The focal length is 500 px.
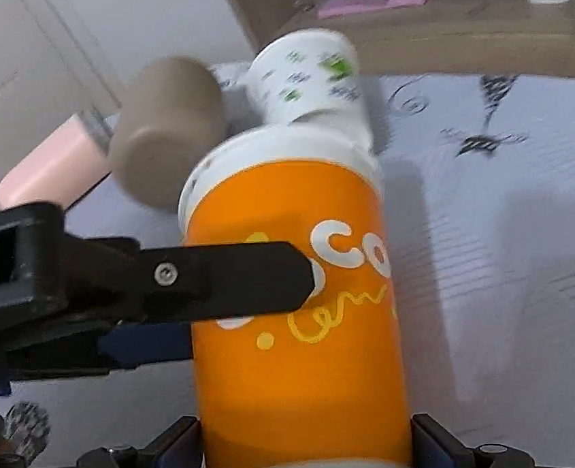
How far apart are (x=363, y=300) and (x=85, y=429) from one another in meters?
0.177

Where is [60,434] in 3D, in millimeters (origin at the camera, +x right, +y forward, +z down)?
(-123, 237, 102)

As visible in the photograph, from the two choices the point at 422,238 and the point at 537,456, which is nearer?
the point at 537,456

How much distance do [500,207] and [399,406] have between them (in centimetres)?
14.0

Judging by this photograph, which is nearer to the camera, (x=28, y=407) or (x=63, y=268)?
(x=63, y=268)

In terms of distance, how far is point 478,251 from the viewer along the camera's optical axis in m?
0.213

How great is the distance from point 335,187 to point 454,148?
142 mm

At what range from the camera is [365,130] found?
26.3cm

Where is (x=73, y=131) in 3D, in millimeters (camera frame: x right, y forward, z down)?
(-175, 388, -88)

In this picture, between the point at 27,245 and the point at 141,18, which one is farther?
the point at 141,18

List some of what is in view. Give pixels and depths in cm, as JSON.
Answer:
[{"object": "pink cylinder", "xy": [50, 174], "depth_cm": 38.9}, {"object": "orange paper cup", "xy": [302, 345], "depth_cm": 11.8}]

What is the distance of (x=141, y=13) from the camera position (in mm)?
1290

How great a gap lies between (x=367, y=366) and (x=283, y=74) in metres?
0.202

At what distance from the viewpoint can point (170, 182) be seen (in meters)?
0.303

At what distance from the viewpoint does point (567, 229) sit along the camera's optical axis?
0.201 metres

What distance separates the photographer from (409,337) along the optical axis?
0.196 metres

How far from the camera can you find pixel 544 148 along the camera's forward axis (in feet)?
0.792

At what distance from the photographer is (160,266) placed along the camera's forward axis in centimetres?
10.8
